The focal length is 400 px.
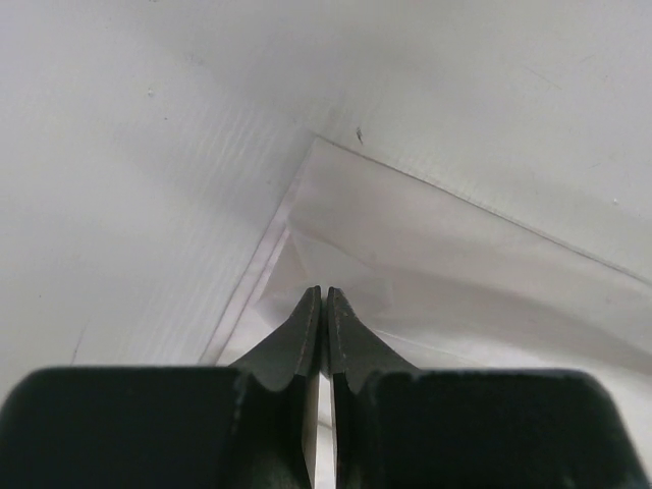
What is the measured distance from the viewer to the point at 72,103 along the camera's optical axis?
0.195 m

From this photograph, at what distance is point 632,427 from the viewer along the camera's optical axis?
21.6 centimetres

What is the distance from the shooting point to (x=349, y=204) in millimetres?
197

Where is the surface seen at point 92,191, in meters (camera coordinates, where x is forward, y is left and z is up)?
(0.205, 0.118, 0.033)

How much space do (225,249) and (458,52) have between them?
14.6 centimetres

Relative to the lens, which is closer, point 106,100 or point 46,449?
point 46,449

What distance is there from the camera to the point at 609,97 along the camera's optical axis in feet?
0.588

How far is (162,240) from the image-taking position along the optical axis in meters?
0.210

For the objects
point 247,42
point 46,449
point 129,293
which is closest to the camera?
point 46,449

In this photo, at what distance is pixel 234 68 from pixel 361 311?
0.133m

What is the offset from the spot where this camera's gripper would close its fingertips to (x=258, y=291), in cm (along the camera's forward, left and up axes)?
(6.3, 3.3, -0.3)

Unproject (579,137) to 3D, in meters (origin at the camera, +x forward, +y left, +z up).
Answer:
(0.184, -0.120, 0.055)

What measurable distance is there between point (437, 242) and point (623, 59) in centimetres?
11.6

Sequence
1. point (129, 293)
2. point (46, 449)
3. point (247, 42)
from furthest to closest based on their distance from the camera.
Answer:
point (129, 293)
point (247, 42)
point (46, 449)

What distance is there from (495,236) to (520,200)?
21 millimetres

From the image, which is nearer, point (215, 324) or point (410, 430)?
point (410, 430)

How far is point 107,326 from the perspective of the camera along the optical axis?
22.6 centimetres

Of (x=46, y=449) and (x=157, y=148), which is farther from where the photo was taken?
(x=157, y=148)

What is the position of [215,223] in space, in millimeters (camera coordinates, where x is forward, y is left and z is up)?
(206, 55, 16)

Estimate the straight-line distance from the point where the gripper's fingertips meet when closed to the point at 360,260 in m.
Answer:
0.059

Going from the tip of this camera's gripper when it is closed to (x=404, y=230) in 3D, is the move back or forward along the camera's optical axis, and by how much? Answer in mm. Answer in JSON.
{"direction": "forward", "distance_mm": 49}

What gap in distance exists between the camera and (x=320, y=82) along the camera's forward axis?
187 mm

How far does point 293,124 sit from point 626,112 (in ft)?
0.506

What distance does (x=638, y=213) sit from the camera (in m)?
0.190

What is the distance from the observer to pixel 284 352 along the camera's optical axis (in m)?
0.087

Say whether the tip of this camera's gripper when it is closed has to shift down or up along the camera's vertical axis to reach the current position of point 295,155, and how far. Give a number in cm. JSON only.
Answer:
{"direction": "up", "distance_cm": 6.5}

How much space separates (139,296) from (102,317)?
2.6cm
